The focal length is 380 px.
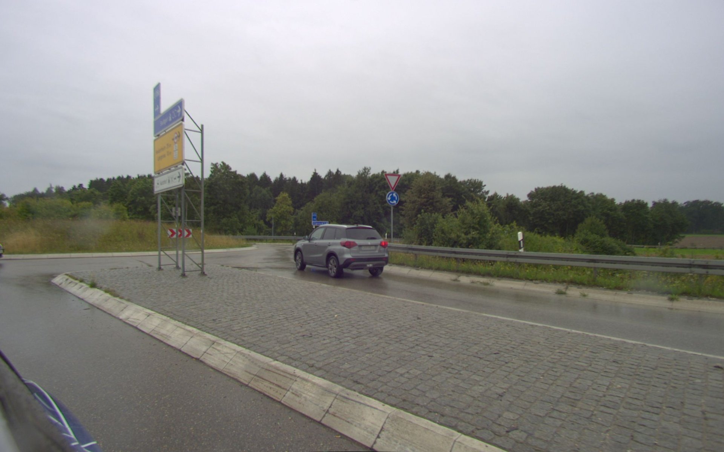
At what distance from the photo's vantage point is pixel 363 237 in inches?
436

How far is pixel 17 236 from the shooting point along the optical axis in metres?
17.7

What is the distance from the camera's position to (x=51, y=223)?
67.2 ft

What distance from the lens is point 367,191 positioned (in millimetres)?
64506

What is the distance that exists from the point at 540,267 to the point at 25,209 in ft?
94.8

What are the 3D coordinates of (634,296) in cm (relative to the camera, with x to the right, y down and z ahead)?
(596, 150, 806)

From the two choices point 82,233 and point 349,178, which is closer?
point 82,233

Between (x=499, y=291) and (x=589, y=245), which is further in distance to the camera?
(x=589, y=245)

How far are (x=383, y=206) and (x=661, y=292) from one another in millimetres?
54997

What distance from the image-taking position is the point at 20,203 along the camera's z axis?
25219mm

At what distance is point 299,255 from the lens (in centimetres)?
1344

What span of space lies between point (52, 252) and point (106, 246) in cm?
265

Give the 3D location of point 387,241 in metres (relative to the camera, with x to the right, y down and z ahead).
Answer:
(0.95, 0.50, 11.51)

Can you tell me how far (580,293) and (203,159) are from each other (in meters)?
9.64

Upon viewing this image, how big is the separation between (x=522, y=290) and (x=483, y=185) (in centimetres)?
6470

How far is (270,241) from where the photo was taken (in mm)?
48922

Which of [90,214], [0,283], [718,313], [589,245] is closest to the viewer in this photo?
[718,313]

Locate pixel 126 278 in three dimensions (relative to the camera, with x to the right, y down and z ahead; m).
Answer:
(-5.39, 1.23, 8.82)

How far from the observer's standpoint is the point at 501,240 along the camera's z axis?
645 inches

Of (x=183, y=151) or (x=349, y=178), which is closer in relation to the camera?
(x=183, y=151)

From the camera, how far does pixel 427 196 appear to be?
97.7 ft

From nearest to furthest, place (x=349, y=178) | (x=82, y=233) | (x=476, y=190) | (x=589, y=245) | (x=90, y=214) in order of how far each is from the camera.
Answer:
(x=82, y=233) < (x=90, y=214) < (x=589, y=245) < (x=349, y=178) < (x=476, y=190)

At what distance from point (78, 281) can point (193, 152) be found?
3849 millimetres
